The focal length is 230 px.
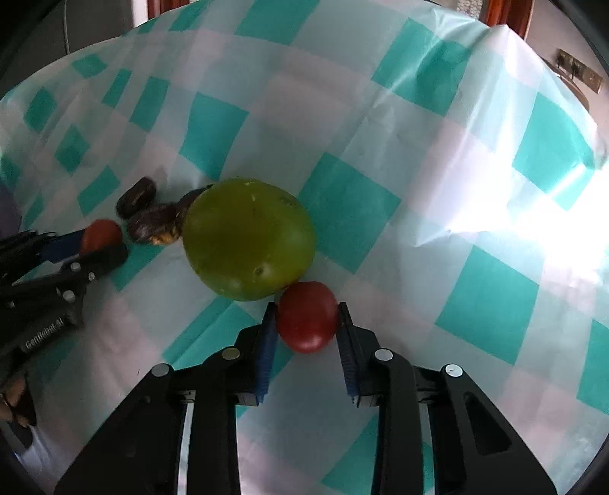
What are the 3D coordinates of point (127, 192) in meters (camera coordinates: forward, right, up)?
(0.136, -0.135, 0.046)

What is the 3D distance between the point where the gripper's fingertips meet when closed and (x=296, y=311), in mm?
27

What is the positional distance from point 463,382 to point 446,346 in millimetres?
47

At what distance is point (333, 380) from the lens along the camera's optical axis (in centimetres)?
10.8

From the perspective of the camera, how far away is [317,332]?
10.2cm

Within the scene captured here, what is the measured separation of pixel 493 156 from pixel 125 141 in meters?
0.309

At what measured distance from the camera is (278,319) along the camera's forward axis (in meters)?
0.109

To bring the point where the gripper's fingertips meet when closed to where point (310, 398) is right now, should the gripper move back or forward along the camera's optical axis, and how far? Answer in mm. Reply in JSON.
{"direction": "back", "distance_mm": 27}

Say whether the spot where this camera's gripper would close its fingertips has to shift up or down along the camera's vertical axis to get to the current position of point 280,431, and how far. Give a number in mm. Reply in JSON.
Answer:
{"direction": "down", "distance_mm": 53}

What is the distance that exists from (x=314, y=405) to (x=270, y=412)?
0.074 ft

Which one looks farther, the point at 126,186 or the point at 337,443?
the point at 126,186

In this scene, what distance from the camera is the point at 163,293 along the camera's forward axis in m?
0.124

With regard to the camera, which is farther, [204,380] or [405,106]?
[405,106]

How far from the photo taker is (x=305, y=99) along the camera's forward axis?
0.383 ft

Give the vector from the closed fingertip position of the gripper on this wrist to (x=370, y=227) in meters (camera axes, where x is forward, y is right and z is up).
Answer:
(0.003, 0.037, 0.051)

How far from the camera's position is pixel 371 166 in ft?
0.404

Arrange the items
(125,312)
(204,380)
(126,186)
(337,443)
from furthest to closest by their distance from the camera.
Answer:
(126,186) → (125,312) → (337,443) → (204,380)

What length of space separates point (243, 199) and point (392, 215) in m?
0.083

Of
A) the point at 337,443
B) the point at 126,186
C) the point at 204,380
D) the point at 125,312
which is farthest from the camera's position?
the point at 126,186

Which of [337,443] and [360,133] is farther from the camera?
[360,133]

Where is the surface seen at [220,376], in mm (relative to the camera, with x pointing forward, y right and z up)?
(65, -27, -40)

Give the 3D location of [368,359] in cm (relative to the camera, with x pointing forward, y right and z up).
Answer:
(7.7, 2.3, -3.9)

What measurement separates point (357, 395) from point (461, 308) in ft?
0.262

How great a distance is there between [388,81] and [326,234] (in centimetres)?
9.9

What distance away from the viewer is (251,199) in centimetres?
9.4

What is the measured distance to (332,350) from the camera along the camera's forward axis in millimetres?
117

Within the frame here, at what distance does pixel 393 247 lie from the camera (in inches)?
5.11
